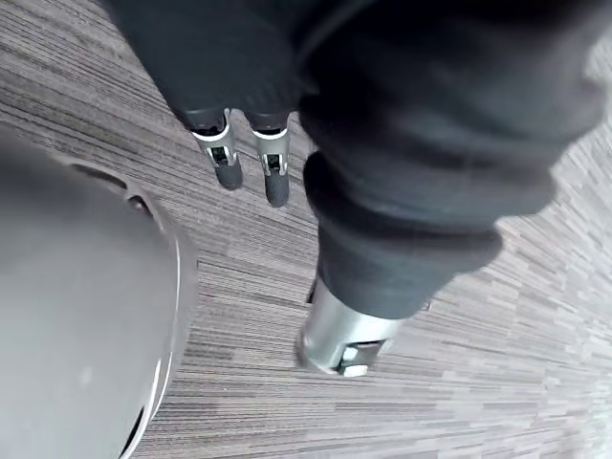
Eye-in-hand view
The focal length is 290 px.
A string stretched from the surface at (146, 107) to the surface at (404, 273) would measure 18 inches.
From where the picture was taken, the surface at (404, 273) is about 3 inches away.
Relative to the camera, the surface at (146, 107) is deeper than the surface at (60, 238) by 11 inches.
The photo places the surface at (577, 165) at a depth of 39 inches.
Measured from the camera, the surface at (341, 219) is 3 inches away.
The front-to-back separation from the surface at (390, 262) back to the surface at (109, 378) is 2 inches.
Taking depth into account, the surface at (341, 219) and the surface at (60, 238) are 4 inches apart.
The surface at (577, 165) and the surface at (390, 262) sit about 51 inches from each other.
